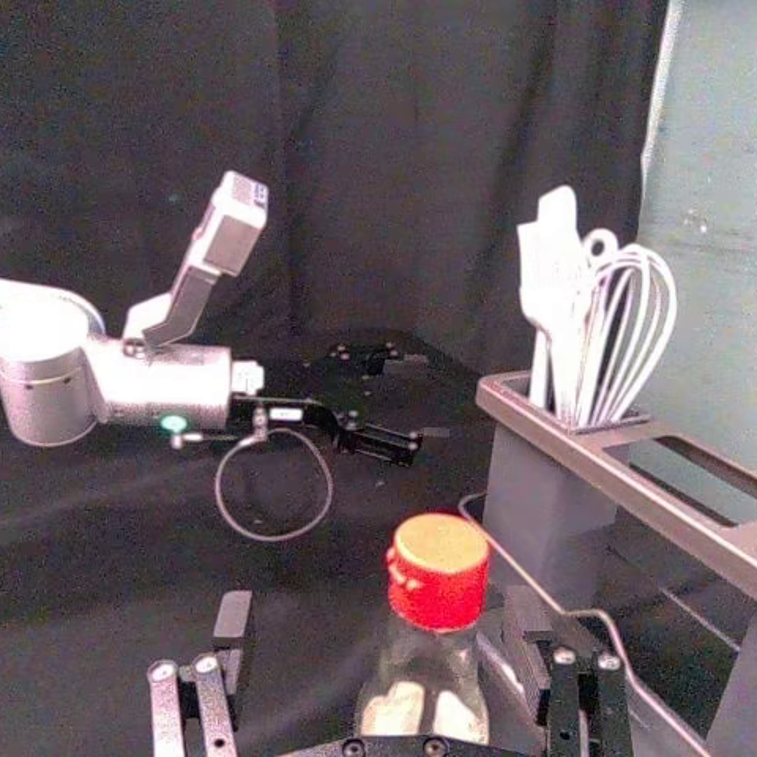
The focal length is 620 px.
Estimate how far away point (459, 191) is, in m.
0.86
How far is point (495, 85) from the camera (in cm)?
80.3
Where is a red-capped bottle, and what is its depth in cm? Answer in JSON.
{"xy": [423, 689], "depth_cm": 19.1}
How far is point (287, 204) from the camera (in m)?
0.81
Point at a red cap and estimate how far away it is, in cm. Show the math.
Position in the image: (437, 559)
Edge pixels: (437, 514), (437, 631)
Size in the image = 631 - 514 = 117 px
True size ~ 3.5 cm
Distance from the camera = focal length * true size / size in the image = 620 * 3.5 / 117 = 18.5 cm
